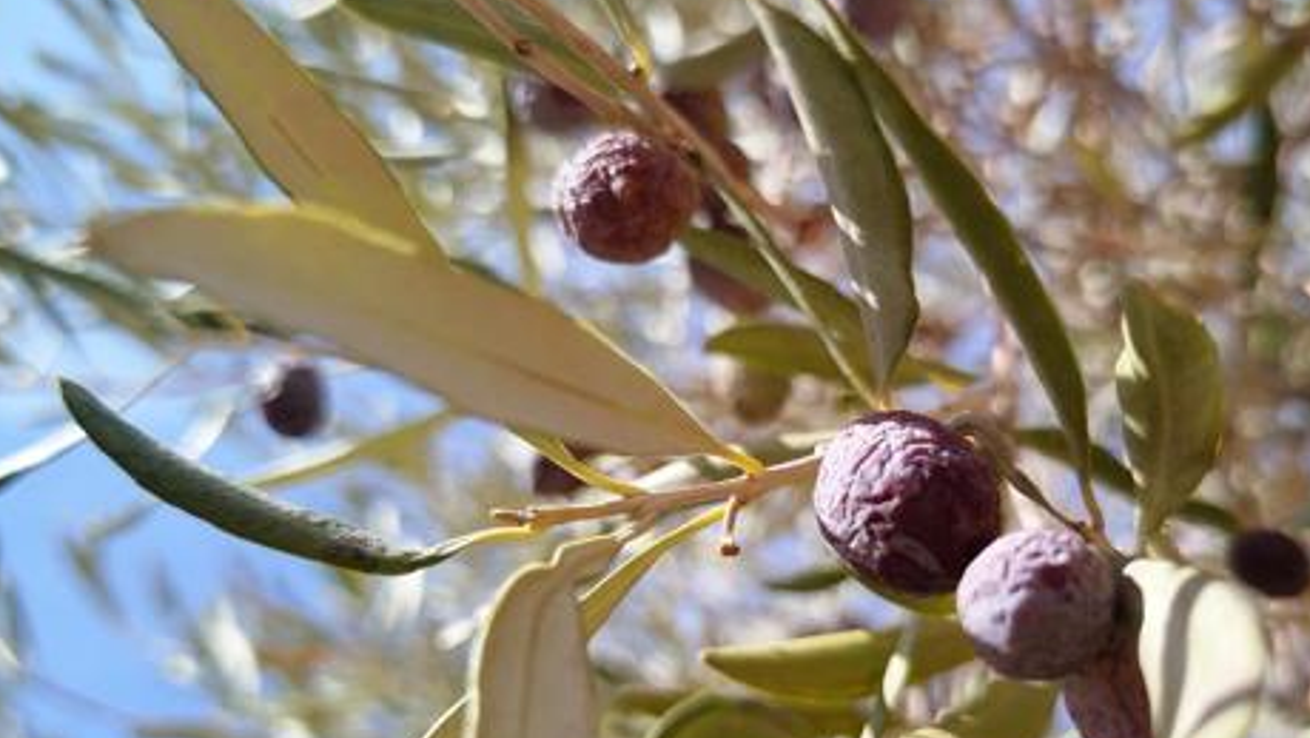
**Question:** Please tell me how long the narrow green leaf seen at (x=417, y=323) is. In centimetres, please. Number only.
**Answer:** 5.0

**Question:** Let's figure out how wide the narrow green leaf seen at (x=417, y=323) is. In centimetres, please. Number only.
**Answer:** 0.9

